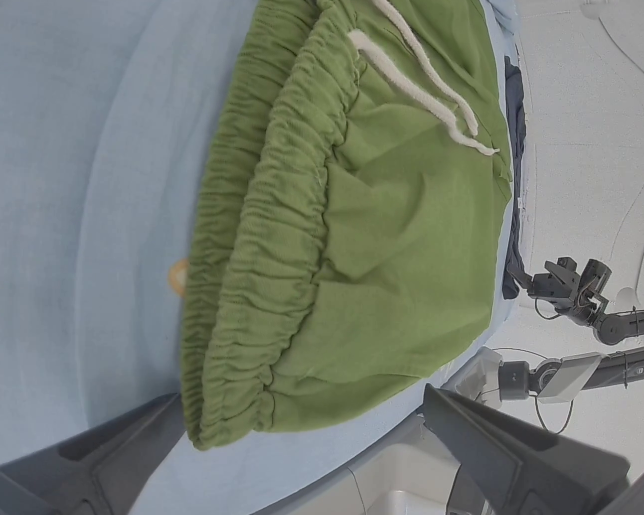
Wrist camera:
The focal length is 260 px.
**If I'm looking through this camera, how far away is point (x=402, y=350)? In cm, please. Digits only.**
14.3

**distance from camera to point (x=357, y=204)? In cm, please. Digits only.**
9.3

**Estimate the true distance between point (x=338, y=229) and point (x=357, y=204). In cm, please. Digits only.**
1.3

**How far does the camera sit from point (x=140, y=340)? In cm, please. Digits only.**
6.6

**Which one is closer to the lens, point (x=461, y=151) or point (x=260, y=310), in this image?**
point (x=260, y=310)

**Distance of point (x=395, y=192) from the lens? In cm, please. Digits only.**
11.1

